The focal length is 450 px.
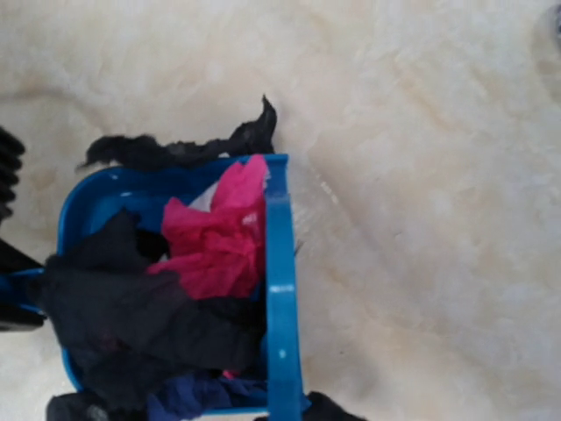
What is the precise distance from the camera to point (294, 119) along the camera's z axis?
0.288 meters

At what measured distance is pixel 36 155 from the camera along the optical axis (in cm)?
27.8

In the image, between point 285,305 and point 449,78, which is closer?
point 285,305

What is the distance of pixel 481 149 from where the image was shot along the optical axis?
0.289 meters

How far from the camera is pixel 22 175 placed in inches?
10.82

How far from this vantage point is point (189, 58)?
0.296 m

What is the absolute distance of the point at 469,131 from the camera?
0.291m

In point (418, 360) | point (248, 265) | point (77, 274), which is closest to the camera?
point (77, 274)

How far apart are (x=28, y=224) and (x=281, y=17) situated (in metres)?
0.224

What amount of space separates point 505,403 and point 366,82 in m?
0.231

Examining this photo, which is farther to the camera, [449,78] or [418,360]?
[449,78]

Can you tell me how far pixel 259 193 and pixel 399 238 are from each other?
12.9 cm

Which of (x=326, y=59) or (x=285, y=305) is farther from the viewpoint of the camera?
(x=326, y=59)

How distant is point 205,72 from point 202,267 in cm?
17.2

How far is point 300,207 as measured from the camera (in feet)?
0.906

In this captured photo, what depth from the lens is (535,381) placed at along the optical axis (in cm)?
25.7

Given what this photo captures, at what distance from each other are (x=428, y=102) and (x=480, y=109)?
4.0 centimetres

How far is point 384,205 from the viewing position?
278mm

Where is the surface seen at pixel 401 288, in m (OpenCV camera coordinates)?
(0.077, 0.048, 0.267)

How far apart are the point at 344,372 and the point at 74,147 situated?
0.733 ft

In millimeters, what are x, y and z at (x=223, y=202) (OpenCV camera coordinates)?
(-21, -4, 181)

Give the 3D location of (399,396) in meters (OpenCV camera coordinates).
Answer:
(0.074, 0.112, 0.253)

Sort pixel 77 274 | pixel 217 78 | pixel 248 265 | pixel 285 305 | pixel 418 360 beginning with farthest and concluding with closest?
pixel 217 78 > pixel 418 360 > pixel 248 265 > pixel 77 274 > pixel 285 305
